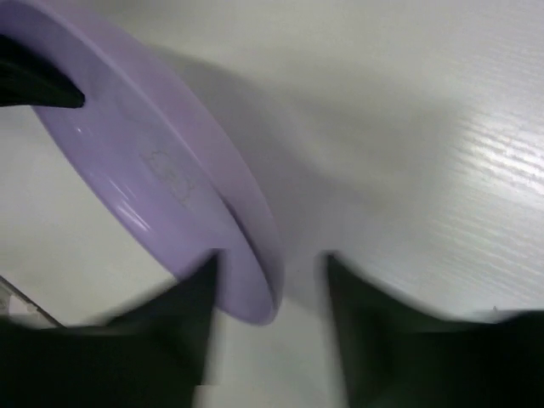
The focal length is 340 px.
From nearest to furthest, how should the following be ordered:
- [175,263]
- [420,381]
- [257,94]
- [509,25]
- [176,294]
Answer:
[420,381] < [176,294] < [509,25] < [257,94] < [175,263]

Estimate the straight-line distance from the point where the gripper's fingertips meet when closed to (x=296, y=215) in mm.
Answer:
78

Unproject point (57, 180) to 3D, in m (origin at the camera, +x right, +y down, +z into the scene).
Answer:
(-0.215, -0.027, 0.322)

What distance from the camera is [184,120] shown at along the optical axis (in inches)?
4.63

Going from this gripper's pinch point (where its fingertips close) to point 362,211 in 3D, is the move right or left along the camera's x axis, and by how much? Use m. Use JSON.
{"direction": "right", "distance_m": 0.054}

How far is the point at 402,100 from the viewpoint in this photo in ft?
0.607

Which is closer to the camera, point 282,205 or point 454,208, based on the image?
point 454,208

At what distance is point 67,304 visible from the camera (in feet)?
1.156

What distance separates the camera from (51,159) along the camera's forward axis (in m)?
0.320

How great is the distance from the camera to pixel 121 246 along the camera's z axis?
30.1 centimetres

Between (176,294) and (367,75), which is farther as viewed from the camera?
(367,75)

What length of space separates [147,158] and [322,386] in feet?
0.662

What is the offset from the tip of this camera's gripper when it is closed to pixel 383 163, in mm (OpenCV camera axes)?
(64, -48, 46)

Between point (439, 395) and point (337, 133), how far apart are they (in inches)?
6.40

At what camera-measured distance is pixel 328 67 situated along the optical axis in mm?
198

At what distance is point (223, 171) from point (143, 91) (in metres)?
0.038

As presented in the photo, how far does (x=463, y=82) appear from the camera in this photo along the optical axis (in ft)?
0.563

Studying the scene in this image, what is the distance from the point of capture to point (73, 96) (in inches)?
7.57

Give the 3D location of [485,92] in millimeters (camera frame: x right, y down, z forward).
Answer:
(106, -59, 168)

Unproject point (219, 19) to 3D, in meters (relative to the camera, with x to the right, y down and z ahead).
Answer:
(-0.039, -0.126, 0.222)

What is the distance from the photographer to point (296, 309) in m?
0.237

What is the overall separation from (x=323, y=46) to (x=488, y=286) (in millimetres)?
167

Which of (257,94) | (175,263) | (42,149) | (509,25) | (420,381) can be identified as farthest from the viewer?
(42,149)

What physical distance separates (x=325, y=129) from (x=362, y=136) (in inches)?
0.90

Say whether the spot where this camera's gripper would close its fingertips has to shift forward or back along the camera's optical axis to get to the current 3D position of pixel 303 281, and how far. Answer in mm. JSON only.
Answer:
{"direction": "forward", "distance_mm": 82}

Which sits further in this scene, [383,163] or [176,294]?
[383,163]

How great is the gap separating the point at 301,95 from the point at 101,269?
9.85 inches
